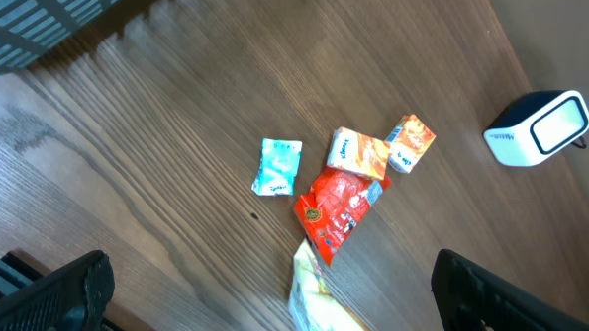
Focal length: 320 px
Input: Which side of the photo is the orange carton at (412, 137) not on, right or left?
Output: left
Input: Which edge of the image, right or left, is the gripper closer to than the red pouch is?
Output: left
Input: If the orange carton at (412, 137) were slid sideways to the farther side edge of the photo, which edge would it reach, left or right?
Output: left
